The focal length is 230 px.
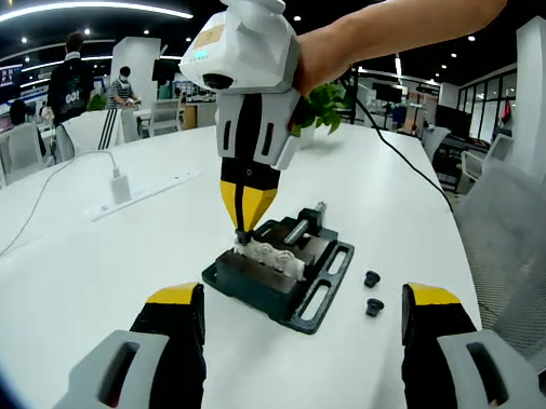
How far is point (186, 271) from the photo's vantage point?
250mm

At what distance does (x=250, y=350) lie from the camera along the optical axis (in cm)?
16.7

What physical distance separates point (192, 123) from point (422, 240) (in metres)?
5.068

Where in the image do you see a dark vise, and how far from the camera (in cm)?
(317, 289), 23.4 cm

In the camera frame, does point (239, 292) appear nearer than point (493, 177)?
Yes

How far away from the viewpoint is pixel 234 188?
0.205m

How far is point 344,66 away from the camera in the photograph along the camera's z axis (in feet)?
0.556

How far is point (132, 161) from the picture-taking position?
24.76 inches

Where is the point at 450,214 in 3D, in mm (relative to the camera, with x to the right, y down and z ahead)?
(390, 28, 397)

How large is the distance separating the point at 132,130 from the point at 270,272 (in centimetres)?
115.2

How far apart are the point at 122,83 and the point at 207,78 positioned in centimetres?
445.9

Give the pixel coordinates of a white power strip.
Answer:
[143,193]

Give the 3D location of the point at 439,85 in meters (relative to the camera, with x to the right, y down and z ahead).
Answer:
(4.778, -3.451, 4.673)

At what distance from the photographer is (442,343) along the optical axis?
0.165 feet

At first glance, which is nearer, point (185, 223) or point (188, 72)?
point (188, 72)

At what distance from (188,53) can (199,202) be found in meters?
0.314

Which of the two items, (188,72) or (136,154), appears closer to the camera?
(188,72)

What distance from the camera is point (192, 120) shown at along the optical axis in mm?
4557

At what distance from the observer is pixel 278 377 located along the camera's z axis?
0.144 m
